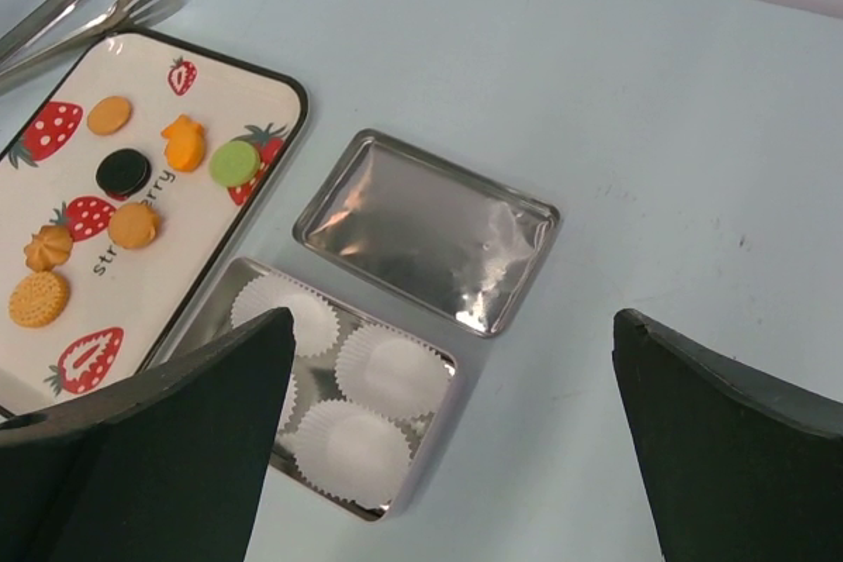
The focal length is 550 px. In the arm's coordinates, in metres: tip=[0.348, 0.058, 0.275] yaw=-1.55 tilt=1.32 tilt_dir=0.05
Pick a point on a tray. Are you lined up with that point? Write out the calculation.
Tray: pixel (441, 235)
Spot straight below the gripper: (494, 435)
Error right in the picture ≈ -0.037 m
Error up in the picture ≈ 0.153 m
Picture right, in the arm's axes = (cos(yaw), sin(yaw)) = (cos(-1.55), sin(-1.55)) = (0.021, -1.000)
Picture up, in the arm's axes = (-sin(yaw), cos(yaw)) = (1.000, 0.021)
Move = error right × picture right + error up × picture up = -0.037 × (0.021, -1.000) + 0.153 × (1.000, 0.021) = (0.152, 0.040) m
Goal = tip + move = (0.348, 0.058) + (0.152, 0.040) = (0.500, 0.098) m
Distance to move = √(0.152² + 0.040²) = 0.157 m
Lined up (within 0.02 m)? 0.157 ≥ 0.02, so no
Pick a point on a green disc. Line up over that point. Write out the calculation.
Green disc: pixel (234, 161)
Spot straight below the gripper: (494, 435)
Error right in the picture ≈ -0.220 m
Error up in the picture ≈ 0.233 m
Picture right, in the arm's axes = (cos(yaw), sin(yaw)) = (cos(-1.55), sin(-1.55)) = (0.021, -1.000)
Picture up, in the arm's axes = (-sin(yaw), cos(yaw)) = (1.000, 0.021)
Move = error right × picture right + error up × picture up = -0.220 × (0.021, -1.000) + 0.233 × (1.000, 0.021) = (0.228, 0.225) m
Goal = tip + move = (0.348, 0.058) + (0.228, 0.225) = (0.576, 0.283) m
Distance to move = √(0.228² + 0.225²) = 0.320 m
Lined up to begin with (within 0.02 m)? 0.320 ≥ 0.02, so no
